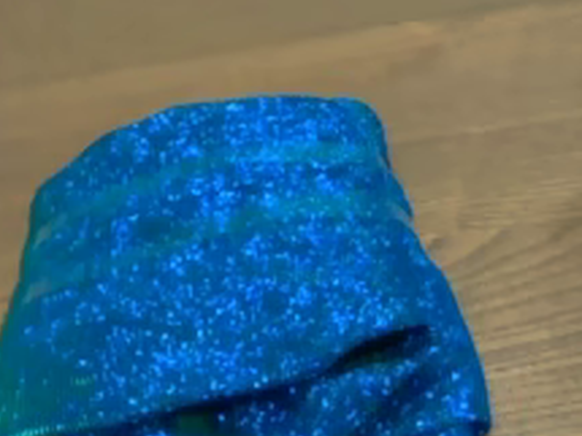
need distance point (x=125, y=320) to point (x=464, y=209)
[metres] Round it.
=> ~0.17 metres
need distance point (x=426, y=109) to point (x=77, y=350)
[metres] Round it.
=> ~0.25 metres
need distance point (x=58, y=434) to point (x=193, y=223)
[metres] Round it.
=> ~0.09 metres
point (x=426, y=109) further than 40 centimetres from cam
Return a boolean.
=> True
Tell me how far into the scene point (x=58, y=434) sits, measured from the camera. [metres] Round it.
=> Roughly 0.28 metres from the viewpoint.
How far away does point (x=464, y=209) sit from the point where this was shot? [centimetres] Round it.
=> I'd say 40 centimetres.
